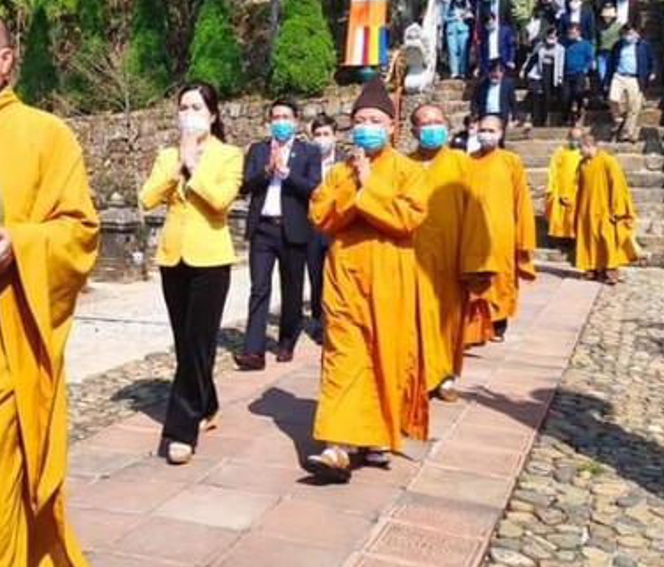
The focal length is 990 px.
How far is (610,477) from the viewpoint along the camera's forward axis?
5.06m

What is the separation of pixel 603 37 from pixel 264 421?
10829 millimetres

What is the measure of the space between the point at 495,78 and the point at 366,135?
10.4 m

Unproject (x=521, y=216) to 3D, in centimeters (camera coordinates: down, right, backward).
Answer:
(-55, 153, -811)

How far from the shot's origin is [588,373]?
24.4 ft

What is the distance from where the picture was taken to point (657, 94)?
51.0 feet

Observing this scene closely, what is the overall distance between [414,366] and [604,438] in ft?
5.24

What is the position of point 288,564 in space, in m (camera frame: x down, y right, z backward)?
(1.04, -0.16, -3.73)

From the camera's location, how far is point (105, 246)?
39.3 ft

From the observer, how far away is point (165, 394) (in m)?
6.47

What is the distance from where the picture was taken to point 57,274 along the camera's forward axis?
9.35 feet

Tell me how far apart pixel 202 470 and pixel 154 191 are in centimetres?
142

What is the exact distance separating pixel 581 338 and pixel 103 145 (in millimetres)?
12581

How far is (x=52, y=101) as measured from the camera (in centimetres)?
2036

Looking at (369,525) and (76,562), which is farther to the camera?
(369,525)

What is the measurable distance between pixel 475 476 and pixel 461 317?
191 centimetres

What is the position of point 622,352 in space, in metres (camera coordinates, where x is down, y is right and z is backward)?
(0.56, 2.37, -8.32)

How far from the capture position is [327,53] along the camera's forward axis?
17.6 m

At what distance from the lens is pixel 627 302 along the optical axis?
10.9 m

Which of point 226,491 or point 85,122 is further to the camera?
point 85,122

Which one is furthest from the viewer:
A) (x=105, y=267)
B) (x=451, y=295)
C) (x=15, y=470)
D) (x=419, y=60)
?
(x=419, y=60)

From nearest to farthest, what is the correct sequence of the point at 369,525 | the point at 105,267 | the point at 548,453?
the point at 369,525
the point at 548,453
the point at 105,267

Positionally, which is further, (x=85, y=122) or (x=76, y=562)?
(x=85, y=122)
